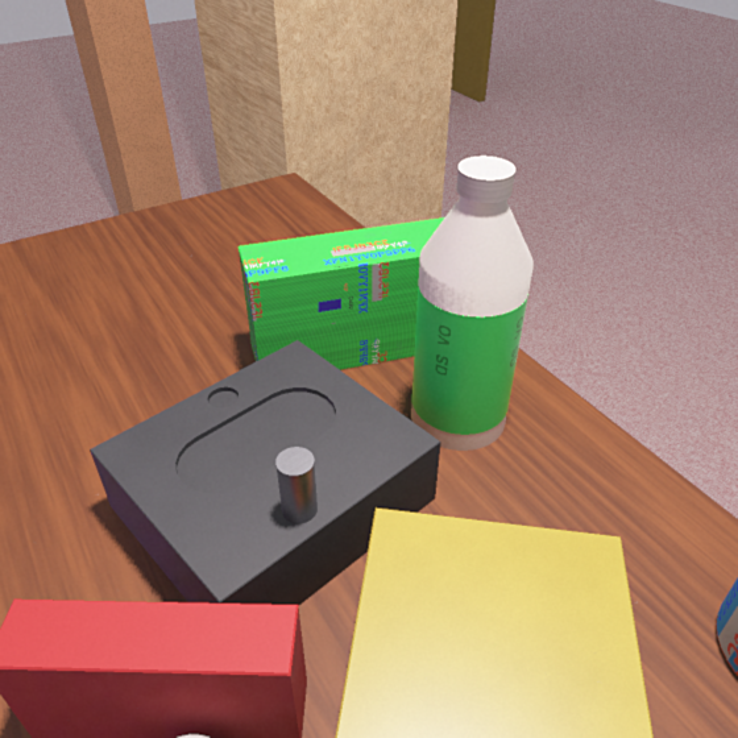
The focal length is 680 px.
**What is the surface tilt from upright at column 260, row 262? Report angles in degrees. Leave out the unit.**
90

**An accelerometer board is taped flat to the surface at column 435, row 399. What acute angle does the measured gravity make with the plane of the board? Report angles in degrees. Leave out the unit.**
0

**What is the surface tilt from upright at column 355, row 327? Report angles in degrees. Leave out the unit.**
0

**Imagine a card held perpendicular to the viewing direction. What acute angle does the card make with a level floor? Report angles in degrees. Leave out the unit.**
50

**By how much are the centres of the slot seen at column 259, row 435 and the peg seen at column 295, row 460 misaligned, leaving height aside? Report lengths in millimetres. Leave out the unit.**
60

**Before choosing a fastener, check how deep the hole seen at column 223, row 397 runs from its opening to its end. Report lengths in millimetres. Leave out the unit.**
4

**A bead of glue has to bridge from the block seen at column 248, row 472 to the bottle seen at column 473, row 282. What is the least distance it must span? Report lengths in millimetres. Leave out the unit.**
33

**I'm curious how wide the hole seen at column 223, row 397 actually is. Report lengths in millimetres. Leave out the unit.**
19

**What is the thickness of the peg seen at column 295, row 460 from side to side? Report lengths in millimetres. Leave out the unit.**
18

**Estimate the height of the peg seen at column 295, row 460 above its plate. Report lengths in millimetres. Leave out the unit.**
37

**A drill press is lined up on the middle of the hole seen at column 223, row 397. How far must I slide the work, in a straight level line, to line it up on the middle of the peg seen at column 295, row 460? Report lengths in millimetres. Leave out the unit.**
102

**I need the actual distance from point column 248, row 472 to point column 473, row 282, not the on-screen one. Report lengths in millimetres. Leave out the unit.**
162

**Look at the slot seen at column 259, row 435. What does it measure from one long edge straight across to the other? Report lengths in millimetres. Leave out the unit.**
48

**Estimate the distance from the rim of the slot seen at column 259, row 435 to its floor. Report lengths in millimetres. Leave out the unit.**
4

